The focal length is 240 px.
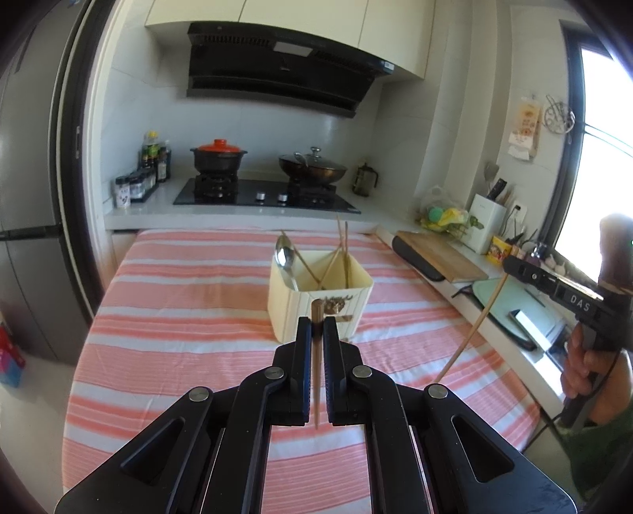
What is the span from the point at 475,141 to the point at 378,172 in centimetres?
58.6

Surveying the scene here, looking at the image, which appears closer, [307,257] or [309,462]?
[309,462]

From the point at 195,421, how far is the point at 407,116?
135.6 cm

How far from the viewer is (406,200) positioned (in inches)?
43.34

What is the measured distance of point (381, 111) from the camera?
47.82 inches

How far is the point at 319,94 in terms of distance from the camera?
1.02 meters

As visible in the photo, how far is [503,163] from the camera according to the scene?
0.86 meters

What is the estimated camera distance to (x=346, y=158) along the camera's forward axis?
4.482 ft

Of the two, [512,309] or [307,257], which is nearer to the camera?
[307,257]

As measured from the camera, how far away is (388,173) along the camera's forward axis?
1215 mm

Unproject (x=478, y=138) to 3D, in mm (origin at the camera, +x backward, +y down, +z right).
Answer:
(-838, -573, 760)

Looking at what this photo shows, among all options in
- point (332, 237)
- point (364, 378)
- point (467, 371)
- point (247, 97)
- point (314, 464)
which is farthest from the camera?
point (247, 97)

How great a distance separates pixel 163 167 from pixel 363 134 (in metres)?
1.13

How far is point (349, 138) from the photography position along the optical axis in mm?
1307

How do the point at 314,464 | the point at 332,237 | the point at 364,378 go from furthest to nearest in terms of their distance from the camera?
the point at 332,237, the point at 314,464, the point at 364,378

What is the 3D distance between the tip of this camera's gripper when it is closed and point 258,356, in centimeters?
29.5

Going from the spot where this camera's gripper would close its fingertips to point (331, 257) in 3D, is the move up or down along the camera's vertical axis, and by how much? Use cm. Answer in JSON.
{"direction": "up", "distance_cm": 4.2}

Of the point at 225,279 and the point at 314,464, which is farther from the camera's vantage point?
the point at 225,279

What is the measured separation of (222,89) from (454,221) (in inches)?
47.61

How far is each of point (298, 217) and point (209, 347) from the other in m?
0.57

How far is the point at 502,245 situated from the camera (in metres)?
0.84

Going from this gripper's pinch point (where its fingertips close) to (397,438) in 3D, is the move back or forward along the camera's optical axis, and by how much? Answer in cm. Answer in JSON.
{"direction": "back", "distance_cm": 8.7}

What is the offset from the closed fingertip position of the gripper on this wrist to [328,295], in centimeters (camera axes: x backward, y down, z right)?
(-24.8, 1.8, 2.3)

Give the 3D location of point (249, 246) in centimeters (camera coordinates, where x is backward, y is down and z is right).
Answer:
(-70.2, -4.6, -18.9)

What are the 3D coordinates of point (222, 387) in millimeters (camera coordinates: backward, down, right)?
(-314, 189, -138)

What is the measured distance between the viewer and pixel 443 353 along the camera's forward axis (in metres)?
0.45

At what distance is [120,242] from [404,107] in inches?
55.95
